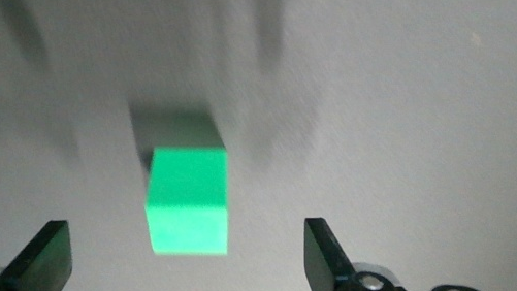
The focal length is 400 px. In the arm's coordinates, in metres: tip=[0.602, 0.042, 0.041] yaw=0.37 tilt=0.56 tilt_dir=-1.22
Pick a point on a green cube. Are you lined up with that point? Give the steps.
Green cube: at (186, 198)
Going straight down, the gripper lands at: (189, 231)
Gap right in the picture ~ -0.001 m
Gap up in the picture ~ 0.013 m
Picture right, in the arm's axes = (cos(yaw), sin(yaw)) = (cos(0.37), sin(0.37)) = (0.932, 0.362)
Picture up, in the arm's axes = (-sin(yaw), cos(yaw)) = (-0.362, 0.932)
Move = gap right * picture right + gap up * picture up = -0.001 * (0.932, 0.362) + 0.013 * (-0.362, 0.932) = (-0.006, 0.012) m
New position = tip + move = (0.602, 0.042) + (-0.006, 0.012) = (0.596, 0.054) m
Distance to move = sqrt((-0.006)**2 + 0.012**2) = 0.013 m
Lined up (within 0.02 m)? 0.013 < 0.02, so yes
